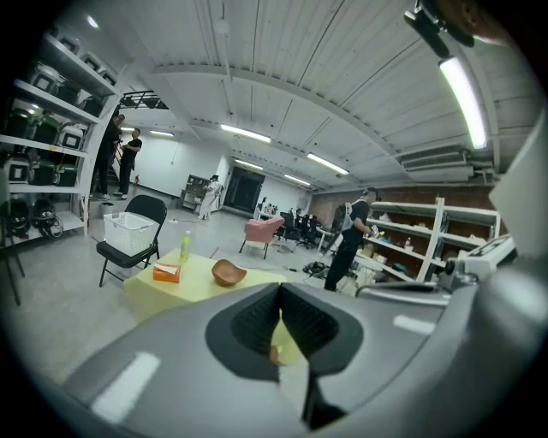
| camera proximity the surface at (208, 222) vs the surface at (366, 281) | surface at (366, 281) |
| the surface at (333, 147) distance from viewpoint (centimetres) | 280 |
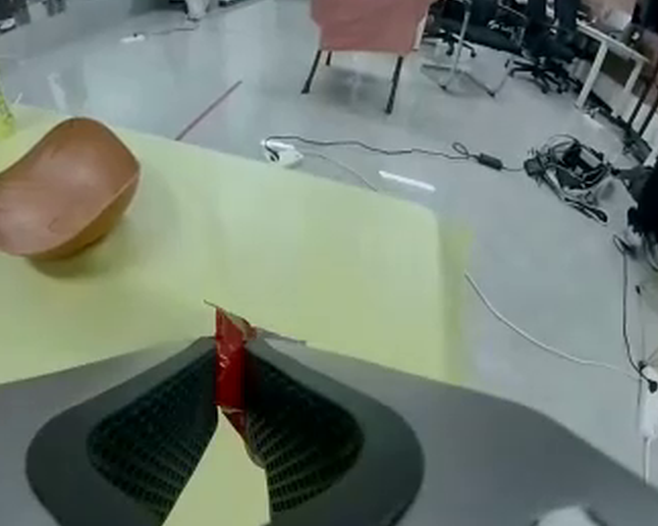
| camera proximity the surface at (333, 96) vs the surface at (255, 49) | surface at (333, 96) |
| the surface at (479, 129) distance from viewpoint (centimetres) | 169 |
